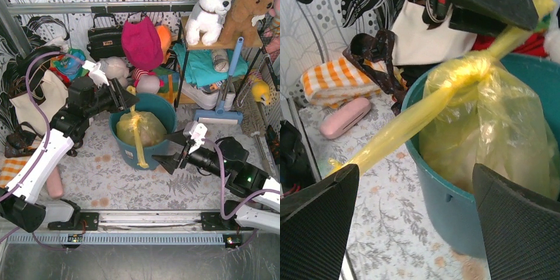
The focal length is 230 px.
The knot at (472, 66): how far in front of the fingers, along the direction the hand points in centimeters? No need to be exact.
Answer: 11cm.
how much to nudge the hand left or right for the knot at (472, 66)
In centimeters, please. No need to be exact.
Answer: 5cm right.
